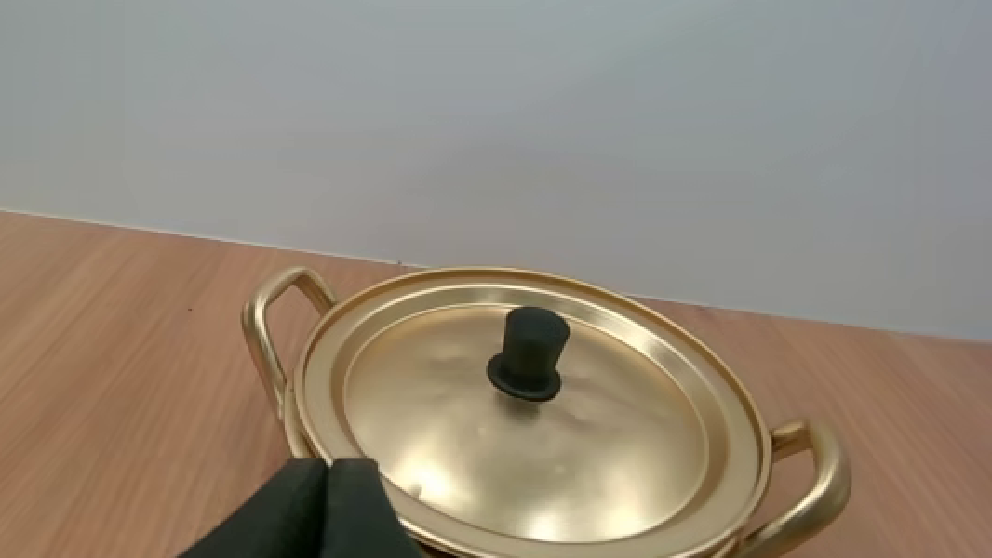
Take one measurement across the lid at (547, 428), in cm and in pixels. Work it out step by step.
Actual size ~ 15.9 cm
Edges: (306, 352), (762, 496)
Size in pixels = sqrt((762 - 306)**2 + (496 - 352)**2) = 478 px
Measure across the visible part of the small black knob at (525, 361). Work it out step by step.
Actual size ~ 3.1 cm
Edges: (520, 397), (535, 307)
Size in pixels = sqrt((535 - 520)**2 + (397 - 307)**2) = 91 px
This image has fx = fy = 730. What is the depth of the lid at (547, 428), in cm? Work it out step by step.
Depth = focal length * actual size / size in pixels = 730 * 15.9 / 478 = 24.3 cm
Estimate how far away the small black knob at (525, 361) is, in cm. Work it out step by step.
Depth = focal length * actual size / size in pixels = 730 * 3.1 / 91 = 24.9 cm
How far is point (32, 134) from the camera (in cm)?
46.9
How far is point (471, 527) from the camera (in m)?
0.205
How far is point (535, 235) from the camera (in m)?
0.484
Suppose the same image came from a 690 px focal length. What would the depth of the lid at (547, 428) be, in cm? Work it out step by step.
Depth = focal length * actual size / size in pixels = 690 * 15.9 / 478 = 23.0 cm
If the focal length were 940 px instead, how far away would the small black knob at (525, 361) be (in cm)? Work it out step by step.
Depth = focal length * actual size / size in pixels = 940 * 3.1 / 91 = 32.0 cm
